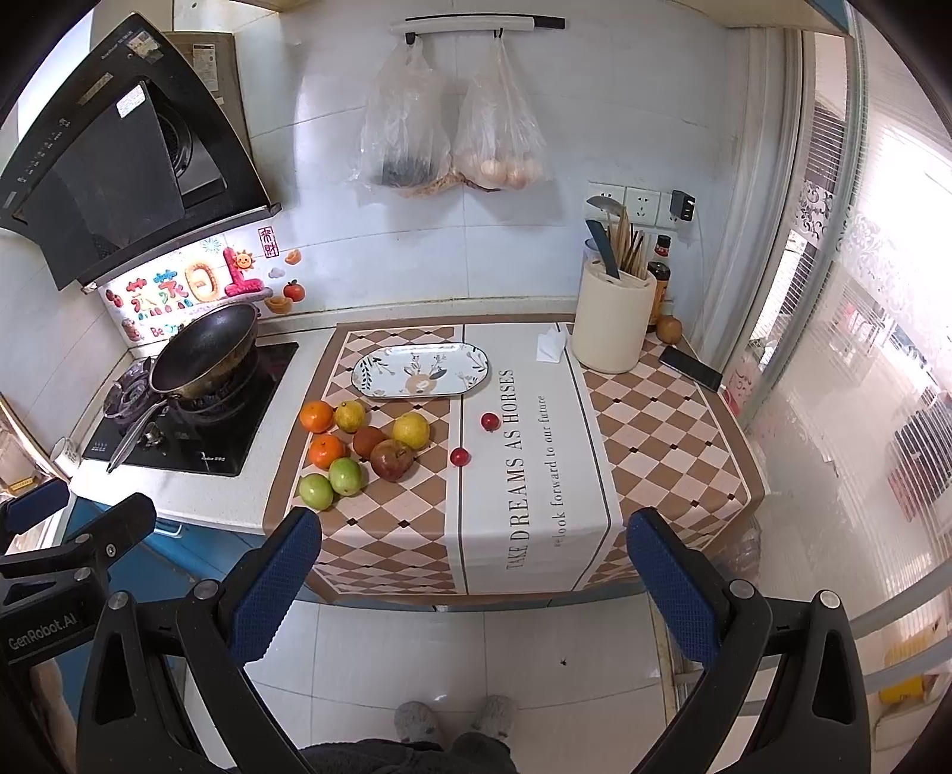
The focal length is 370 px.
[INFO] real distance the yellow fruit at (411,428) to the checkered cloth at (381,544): 19.5 centimetres
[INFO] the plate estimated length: 28.4 centimetres
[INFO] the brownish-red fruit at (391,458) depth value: 55.5 centimetres
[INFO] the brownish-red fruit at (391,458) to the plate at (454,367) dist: 27.7 centimetres
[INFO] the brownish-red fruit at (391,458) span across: 6.2 centimetres
